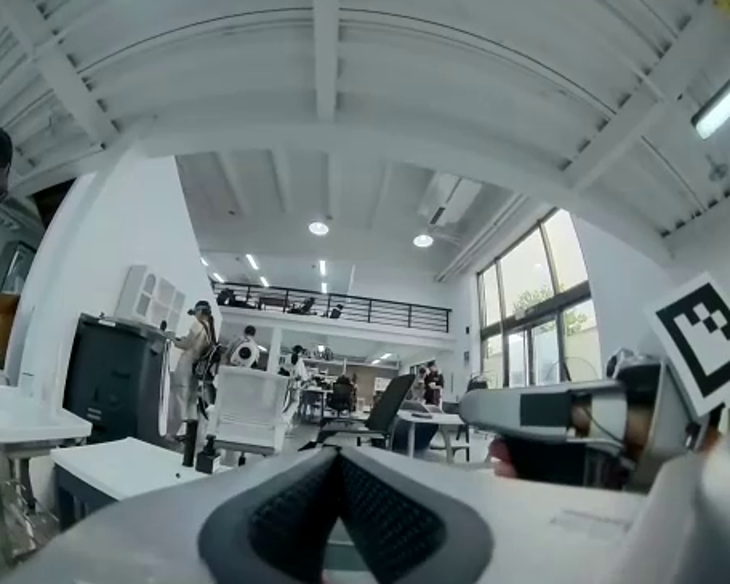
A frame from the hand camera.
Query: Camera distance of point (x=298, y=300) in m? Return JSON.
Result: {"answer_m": 6.59}
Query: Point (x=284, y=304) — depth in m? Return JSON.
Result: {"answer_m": 6.36}
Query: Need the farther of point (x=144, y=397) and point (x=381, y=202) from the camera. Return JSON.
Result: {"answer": "point (x=381, y=202)"}
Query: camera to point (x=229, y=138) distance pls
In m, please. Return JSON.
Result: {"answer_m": 1.35}
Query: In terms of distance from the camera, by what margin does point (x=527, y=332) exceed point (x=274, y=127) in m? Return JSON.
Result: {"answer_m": 3.09}
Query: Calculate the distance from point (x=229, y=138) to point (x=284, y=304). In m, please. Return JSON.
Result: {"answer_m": 5.38}
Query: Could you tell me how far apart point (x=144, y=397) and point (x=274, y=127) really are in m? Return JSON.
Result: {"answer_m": 1.90}
